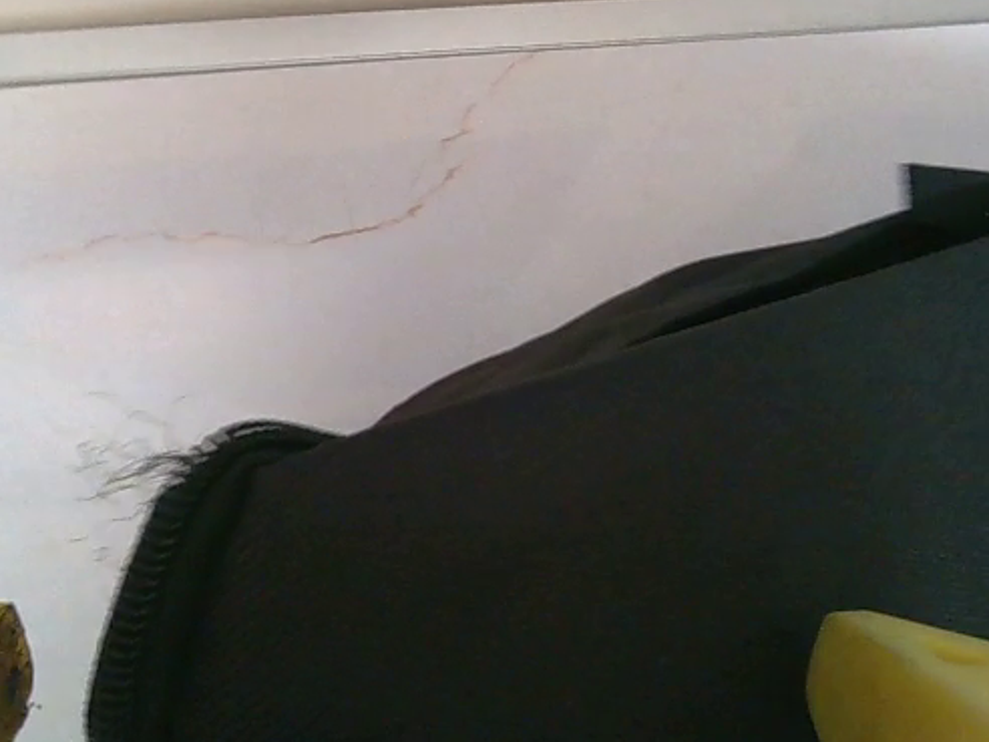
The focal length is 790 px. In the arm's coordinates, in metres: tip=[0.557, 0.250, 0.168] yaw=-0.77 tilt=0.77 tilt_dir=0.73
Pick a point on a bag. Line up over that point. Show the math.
Bag: pixel (519, 614)
Going straight down, the gripper lands at: (415, 645)
Error right in the picture ~ 0.013 m
Error up in the picture ~ 0.003 m
Picture right, in the arm's axes = (cos(yaw), sin(yaw)) = (cos(-0.77), sin(-0.77)) = (0.718, -0.696)
Picture up, in the arm's axes = (-sin(yaw), cos(yaw)) = (0.696, 0.718)
Move = error right * picture right + error up * picture up = 0.013 * (0.718, -0.696) + 0.003 * (0.696, 0.718) = (0.011, -0.007) m
Goal = tip + move = (0.557, 0.250) + (0.011, -0.007) = (0.568, 0.243) m
Distance to move = sqrt(0.011**2 + (-0.007)**2) = 0.013 m
Lined up already (within 0.02 m)? 0.013 < 0.02, so yes
